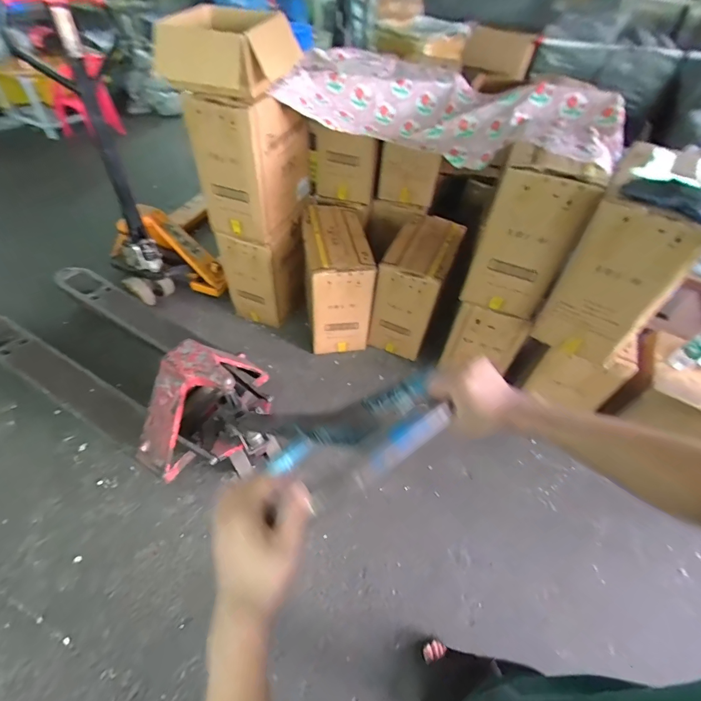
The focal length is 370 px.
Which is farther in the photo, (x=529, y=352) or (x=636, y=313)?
(x=529, y=352)

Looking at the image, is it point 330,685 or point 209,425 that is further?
point 209,425

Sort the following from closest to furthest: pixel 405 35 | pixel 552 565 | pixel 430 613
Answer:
1. pixel 430 613
2. pixel 552 565
3. pixel 405 35

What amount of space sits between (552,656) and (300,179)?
2.05 metres

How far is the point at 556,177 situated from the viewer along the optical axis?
3.275 feet

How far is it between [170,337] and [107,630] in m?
1.12

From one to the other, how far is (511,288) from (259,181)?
0.99 m

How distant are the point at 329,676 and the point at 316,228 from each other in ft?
5.19

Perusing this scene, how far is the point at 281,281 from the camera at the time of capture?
1.83m

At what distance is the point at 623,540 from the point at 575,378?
609 millimetres

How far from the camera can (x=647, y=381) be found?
1288 millimetres

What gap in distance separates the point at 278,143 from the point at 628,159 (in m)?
1.19

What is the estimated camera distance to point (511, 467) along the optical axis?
1493mm

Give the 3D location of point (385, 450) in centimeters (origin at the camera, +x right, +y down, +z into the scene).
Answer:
(14.5, 41.2, 152.5)

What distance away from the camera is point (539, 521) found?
4.722 feet

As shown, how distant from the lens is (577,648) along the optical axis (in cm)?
115.1

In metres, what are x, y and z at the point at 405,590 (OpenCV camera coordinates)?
(0.188, 0.814, 1.261)

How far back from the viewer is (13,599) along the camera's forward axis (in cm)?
116.8

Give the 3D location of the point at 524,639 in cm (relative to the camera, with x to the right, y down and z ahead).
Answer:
(55.3, 92.0, 118.4)

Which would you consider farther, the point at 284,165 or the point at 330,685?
the point at 284,165

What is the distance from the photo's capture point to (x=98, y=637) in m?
1.12

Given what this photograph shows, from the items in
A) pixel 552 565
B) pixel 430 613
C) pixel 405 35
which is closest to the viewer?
pixel 430 613

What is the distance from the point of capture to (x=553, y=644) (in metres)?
1.16
